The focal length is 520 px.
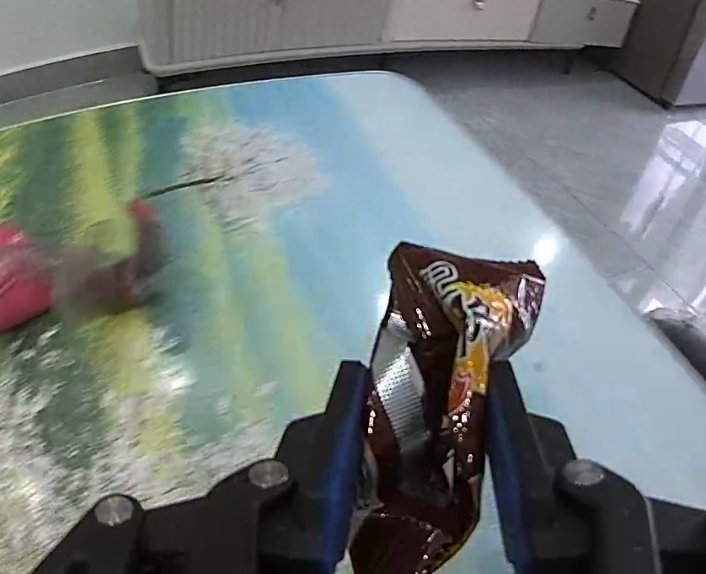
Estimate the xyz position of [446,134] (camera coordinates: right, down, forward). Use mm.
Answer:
(75, -123, 402)

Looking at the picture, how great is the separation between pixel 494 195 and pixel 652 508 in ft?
1.004

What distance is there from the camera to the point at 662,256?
107.9cm

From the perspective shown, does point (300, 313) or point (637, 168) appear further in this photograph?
point (637, 168)

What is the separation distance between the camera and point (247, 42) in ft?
3.807

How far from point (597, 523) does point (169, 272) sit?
252mm

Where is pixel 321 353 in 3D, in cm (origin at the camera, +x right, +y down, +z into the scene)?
(-1.6, 3.2, 25.0)

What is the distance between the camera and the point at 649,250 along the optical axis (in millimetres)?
1088

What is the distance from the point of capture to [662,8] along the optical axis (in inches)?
61.53

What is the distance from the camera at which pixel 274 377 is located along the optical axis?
0.239 meters

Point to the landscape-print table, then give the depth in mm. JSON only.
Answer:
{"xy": [13, 431], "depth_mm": 196}

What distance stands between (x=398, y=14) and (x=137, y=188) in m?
1.231

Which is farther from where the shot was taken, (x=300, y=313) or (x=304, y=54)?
(x=304, y=54)

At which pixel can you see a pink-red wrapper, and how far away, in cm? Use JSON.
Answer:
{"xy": [5, 291], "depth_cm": 21.4}

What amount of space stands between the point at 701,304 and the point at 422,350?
3.797 ft

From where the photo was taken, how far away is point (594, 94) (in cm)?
171.7

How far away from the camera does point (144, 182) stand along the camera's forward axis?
1.049ft

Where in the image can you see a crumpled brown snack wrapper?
(447,389)

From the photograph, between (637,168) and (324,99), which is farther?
(637,168)

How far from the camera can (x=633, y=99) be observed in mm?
1776
